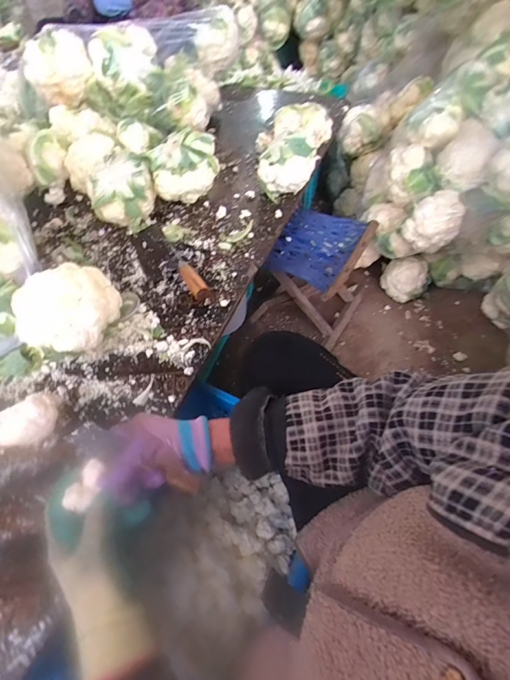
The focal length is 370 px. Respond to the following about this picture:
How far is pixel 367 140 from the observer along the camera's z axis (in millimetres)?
1377

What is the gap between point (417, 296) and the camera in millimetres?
1222

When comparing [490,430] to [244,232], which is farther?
[244,232]

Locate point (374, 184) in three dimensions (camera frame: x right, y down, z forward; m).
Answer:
(0.386, -0.500, 1.184)

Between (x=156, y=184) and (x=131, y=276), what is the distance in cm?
27.4

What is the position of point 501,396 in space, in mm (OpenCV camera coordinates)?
(188, 43, 280)

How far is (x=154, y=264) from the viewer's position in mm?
807

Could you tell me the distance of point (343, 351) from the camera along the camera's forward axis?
113.0cm

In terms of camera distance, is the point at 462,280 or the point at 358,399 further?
the point at 462,280

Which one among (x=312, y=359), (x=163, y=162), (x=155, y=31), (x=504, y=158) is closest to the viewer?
(x=312, y=359)

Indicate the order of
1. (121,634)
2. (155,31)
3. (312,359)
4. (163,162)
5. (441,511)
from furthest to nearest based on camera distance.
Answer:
(155,31), (163,162), (312,359), (121,634), (441,511)

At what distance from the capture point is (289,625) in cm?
32.2

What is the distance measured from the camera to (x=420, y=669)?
210mm

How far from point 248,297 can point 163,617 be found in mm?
826

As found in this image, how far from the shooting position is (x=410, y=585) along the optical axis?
23.6 cm

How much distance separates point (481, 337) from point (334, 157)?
0.879 meters

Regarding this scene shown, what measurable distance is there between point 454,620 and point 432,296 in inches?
46.39

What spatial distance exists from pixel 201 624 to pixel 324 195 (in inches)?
60.41

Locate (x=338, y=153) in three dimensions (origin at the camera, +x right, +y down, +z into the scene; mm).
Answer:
(323, -725, 1424)

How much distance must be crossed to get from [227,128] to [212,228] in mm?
708

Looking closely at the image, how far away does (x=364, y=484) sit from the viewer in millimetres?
428

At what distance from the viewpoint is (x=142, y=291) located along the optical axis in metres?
0.764
